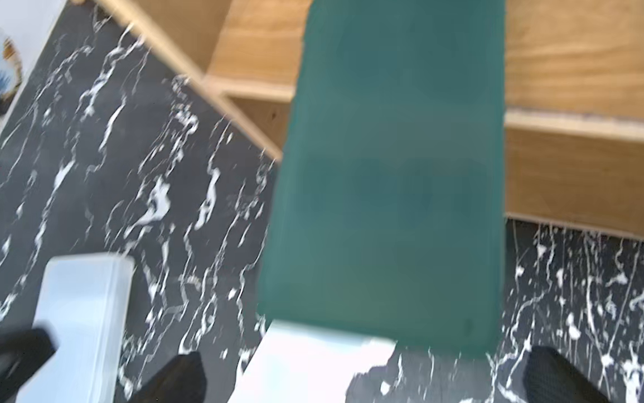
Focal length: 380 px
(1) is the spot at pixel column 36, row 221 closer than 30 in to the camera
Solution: yes
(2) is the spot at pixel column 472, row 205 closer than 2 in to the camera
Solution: no
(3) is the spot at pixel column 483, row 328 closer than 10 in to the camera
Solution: yes
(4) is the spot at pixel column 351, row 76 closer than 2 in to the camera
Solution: no
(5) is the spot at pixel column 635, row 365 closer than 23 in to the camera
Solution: yes
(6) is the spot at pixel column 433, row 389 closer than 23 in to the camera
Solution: yes
